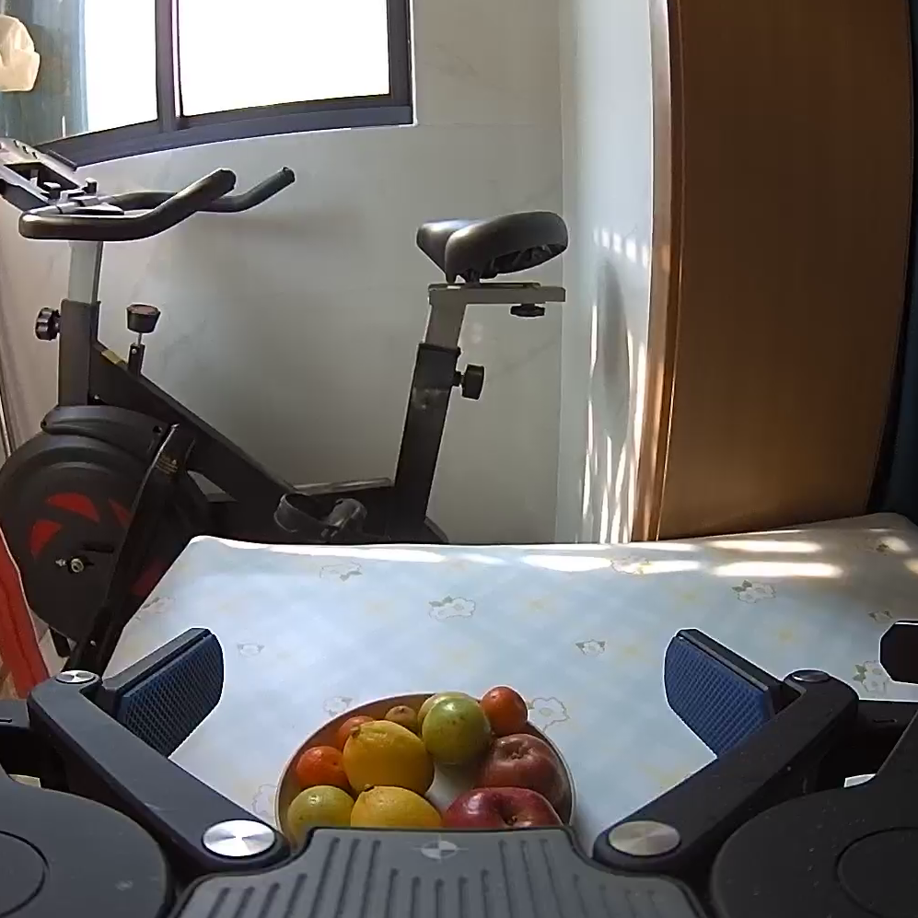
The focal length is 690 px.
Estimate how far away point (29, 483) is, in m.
1.05
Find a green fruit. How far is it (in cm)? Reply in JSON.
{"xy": [456, 728], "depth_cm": 41.0}
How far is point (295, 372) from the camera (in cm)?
132.4
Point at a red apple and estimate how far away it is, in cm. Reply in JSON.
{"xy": [507, 807], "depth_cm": 33.6}
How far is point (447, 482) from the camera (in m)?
1.44
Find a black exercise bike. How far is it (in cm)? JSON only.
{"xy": [98, 504], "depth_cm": 107.7}
